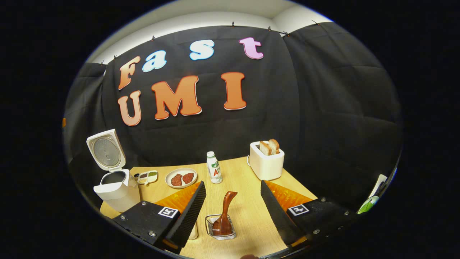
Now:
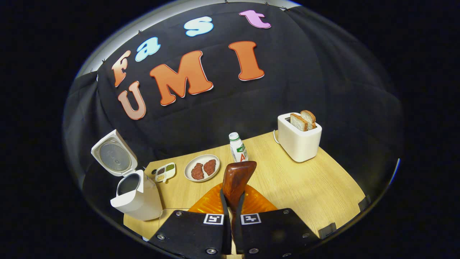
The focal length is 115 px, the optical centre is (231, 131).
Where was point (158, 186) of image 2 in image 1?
[139, 187]
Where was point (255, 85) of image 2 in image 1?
[237, 114]
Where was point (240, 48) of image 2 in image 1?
[230, 79]
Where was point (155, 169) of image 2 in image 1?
[138, 174]
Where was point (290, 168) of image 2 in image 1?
[255, 185]
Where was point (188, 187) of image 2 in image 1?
[166, 191]
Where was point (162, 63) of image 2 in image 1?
[164, 80]
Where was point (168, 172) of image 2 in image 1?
[149, 177]
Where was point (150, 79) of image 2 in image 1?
[150, 92]
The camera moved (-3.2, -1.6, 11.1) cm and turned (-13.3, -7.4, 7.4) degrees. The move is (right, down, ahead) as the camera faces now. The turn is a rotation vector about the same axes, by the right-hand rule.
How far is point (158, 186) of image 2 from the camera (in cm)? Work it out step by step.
Match in image 1: (139, 187)
Lens distortion: too large to triangulate
Depth by eye ≈ 49.1 cm
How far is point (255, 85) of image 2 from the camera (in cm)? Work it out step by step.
Match in image 1: (237, 114)
Lens distortion: too large to triangulate
Depth by eye ≈ 62.5 cm
